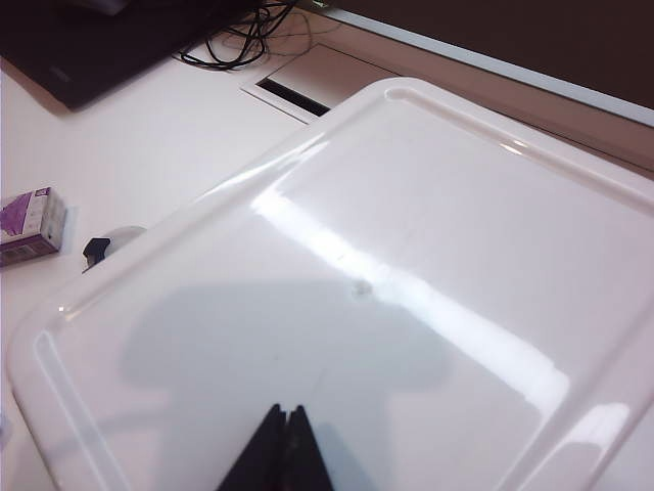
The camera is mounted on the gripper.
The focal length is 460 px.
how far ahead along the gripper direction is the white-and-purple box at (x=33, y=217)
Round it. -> approximately 25 cm
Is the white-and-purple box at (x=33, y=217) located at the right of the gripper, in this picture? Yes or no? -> no
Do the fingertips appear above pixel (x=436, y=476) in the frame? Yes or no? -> yes
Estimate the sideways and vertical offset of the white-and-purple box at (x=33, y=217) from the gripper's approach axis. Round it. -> left by 23 cm, then down by 9 cm
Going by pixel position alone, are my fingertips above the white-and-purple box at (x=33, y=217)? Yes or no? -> no
